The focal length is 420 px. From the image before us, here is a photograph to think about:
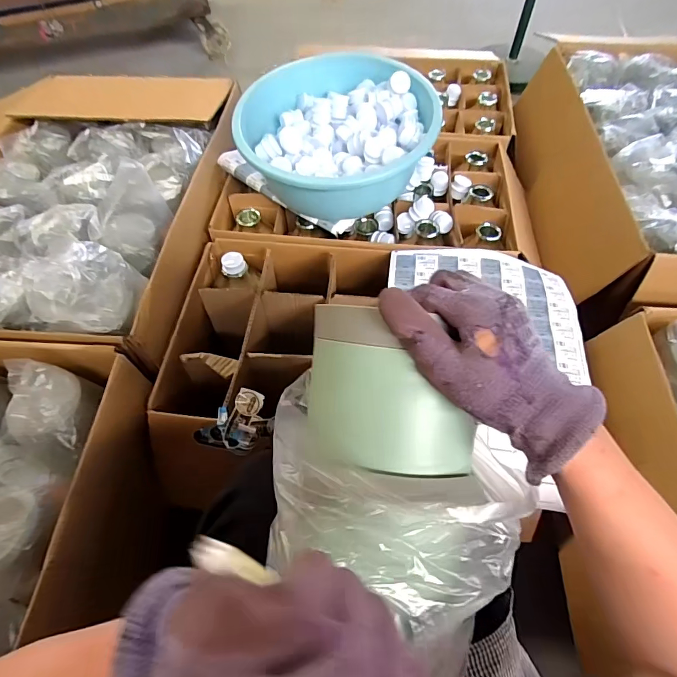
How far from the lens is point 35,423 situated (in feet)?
1.72

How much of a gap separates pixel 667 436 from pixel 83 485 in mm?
717

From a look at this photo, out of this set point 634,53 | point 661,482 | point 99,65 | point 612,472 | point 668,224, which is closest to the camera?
point 612,472

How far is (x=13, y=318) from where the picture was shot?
629mm

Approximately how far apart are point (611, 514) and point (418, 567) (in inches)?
4.63

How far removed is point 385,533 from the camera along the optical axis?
265mm

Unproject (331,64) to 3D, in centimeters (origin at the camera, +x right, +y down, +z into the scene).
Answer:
(-1.4, -53.4, 81.4)

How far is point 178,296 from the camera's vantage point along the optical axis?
0.72 m

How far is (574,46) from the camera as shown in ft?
3.30

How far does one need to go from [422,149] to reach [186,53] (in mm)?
1724

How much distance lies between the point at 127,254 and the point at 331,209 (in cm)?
36.0

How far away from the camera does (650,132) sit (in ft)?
2.77

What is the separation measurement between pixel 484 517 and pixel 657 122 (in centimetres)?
100.8

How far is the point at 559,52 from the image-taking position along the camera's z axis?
3.313ft

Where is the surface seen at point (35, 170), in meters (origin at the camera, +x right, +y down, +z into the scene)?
(-0.612, -0.339, 0.846)

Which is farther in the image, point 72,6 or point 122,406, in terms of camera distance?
point 72,6

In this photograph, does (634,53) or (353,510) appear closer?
(353,510)

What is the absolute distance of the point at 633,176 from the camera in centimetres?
78.2

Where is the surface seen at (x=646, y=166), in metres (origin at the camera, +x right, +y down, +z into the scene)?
(0.576, -0.321, 0.781)

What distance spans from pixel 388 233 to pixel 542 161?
0.47m

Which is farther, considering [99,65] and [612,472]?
[99,65]

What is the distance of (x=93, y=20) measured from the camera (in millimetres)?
1599

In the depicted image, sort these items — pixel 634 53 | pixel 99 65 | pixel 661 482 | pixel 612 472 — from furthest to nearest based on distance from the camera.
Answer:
pixel 99 65
pixel 634 53
pixel 661 482
pixel 612 472
